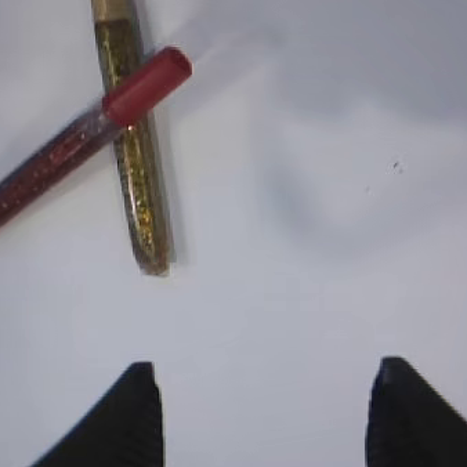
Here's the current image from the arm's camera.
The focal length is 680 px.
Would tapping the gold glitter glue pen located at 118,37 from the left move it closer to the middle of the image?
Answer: Yes
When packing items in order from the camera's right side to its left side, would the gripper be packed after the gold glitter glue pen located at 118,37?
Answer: No
